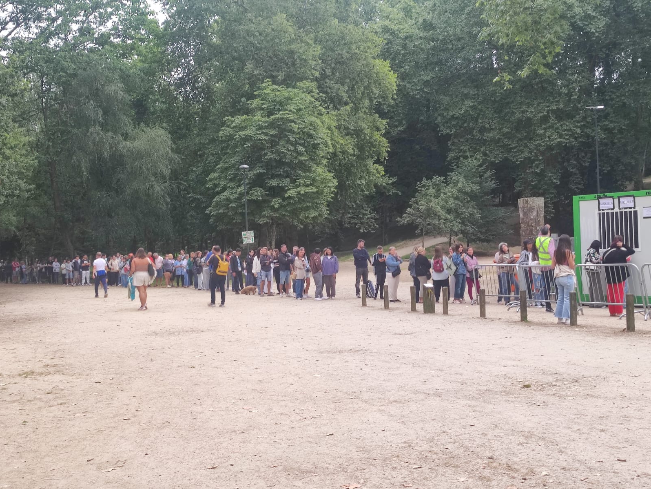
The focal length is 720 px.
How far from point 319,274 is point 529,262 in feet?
26.7

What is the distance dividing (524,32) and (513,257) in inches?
275

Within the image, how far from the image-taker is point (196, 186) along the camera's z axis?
1834 inches

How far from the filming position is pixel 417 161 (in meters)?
61.0

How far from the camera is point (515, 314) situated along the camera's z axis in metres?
16.5

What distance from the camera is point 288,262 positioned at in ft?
86.9

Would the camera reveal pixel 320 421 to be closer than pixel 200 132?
Yes

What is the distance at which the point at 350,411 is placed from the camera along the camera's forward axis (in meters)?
7.34

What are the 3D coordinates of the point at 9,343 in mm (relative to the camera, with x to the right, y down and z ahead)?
(-6335, 1990, 14500)

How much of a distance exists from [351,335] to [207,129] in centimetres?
3586

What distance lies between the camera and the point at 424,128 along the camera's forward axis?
58.8 meters

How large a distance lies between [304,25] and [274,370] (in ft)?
126

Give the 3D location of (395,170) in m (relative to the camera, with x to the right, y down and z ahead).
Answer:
(5.92, -6.25, 61.44)

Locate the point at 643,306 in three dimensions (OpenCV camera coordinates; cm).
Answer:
(675, 132, 1534)

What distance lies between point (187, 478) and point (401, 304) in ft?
50.4

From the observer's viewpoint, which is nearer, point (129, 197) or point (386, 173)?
point (129, 197)

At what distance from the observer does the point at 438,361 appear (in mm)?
10297

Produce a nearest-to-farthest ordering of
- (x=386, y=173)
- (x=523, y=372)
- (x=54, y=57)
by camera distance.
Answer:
(x=523, y=372), (x=54, y=57), (x=386, y=173)

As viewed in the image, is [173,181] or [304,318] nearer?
[304,318]

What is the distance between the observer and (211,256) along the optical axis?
21719mm

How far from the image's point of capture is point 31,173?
146ft

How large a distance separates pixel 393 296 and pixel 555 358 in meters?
11.4

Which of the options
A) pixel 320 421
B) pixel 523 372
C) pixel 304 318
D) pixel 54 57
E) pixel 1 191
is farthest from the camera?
pixel 54 57
